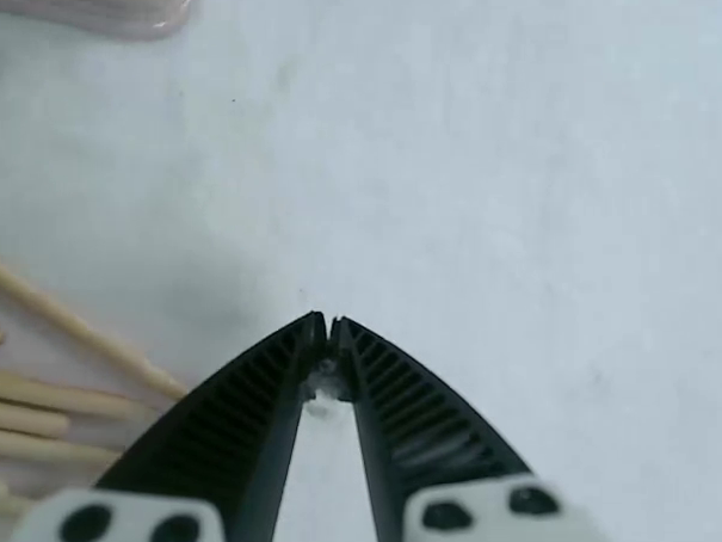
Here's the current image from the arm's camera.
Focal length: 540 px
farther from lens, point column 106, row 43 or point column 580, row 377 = point column 580, row 377
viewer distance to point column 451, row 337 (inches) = 8
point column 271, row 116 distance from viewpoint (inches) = 8
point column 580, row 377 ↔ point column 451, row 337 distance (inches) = 2
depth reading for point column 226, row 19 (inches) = 8
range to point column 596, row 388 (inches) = 9
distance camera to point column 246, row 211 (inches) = 7
